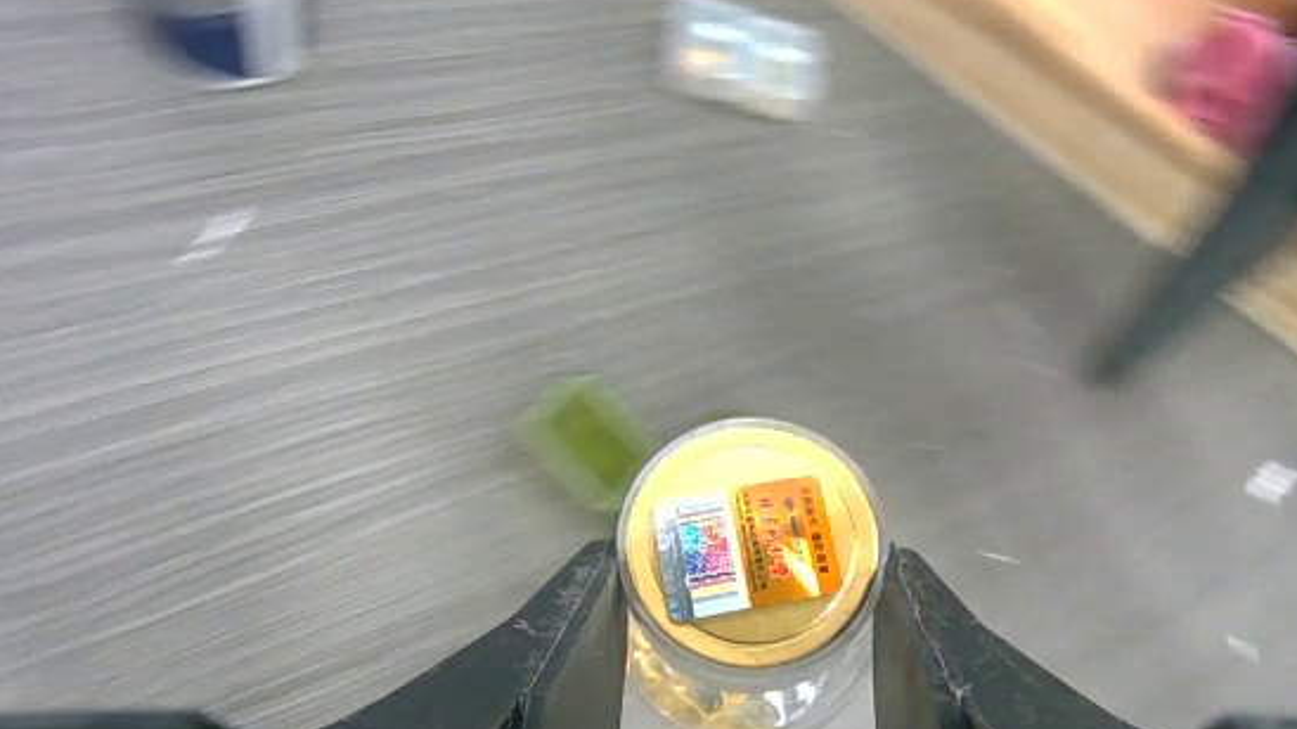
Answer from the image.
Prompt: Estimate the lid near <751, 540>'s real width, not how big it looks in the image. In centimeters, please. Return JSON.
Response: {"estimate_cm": 3.8}

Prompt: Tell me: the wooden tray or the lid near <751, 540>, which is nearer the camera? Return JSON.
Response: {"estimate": "lid"}

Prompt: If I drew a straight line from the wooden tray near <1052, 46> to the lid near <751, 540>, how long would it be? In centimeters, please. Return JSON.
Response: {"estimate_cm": 36.7}

